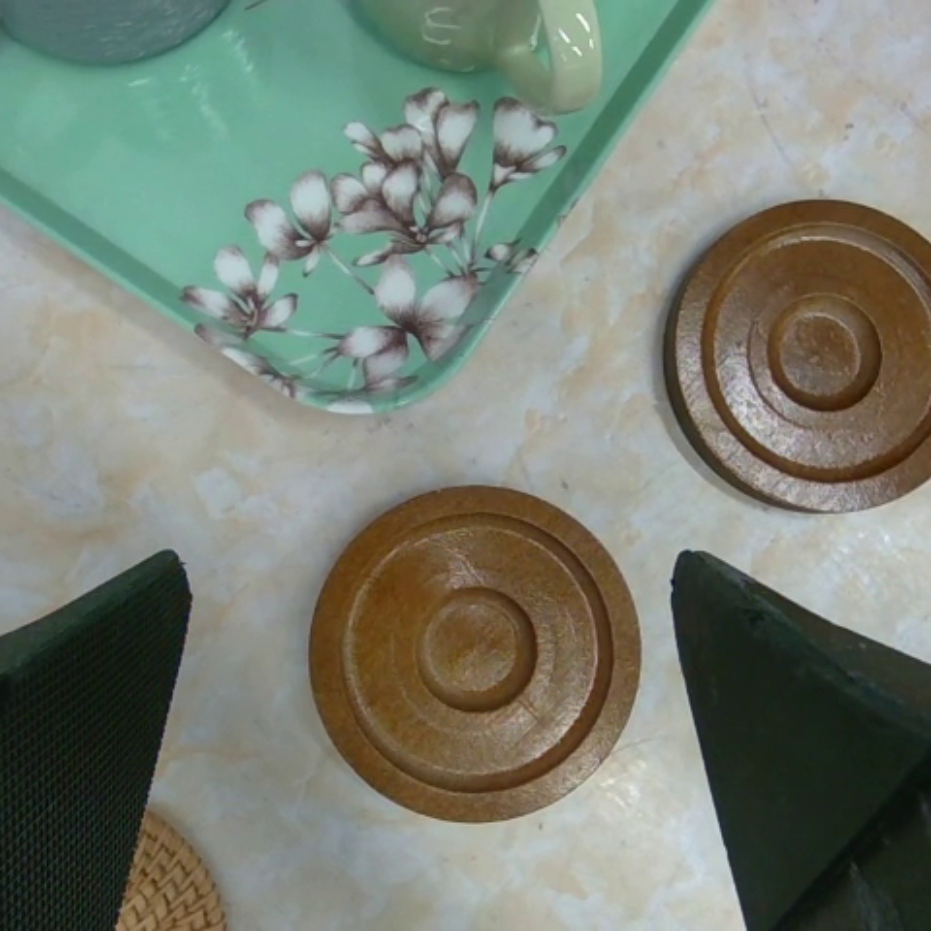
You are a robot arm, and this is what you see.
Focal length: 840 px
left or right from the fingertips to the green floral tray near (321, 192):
left
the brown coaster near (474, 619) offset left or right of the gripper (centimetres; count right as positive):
+1.5
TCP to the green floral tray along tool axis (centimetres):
17.9
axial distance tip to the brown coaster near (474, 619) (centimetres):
6.0
